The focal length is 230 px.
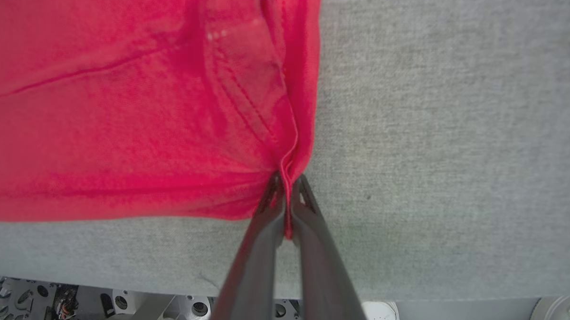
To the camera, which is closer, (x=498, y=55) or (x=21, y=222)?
(x=498, y=55)

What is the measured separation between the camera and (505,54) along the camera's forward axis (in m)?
0.078

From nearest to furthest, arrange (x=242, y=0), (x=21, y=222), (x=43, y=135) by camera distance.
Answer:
(x=242, y=0) → (x=43, y=135) → (x=21, y=222)

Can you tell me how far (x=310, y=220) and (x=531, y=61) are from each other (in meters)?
0.095

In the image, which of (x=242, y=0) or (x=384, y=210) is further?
(x=384, y=210)

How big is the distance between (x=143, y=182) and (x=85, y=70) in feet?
0.161

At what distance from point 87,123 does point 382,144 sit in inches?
4.70

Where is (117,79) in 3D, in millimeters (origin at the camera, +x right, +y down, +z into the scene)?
(-64, -31, 85)

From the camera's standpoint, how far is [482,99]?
0.272ft

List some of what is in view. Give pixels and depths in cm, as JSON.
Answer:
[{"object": "garment", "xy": [117, 104], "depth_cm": 8.9}]

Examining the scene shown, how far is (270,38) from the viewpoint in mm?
77

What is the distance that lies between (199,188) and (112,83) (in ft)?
0.174

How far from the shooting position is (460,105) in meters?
0.084

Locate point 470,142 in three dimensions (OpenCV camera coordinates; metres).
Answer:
(0.070, -0.007, 0.088)

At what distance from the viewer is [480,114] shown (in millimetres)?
85

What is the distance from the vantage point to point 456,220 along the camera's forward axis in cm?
10.0

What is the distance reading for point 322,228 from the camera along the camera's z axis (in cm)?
7.3

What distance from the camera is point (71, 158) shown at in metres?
0.098
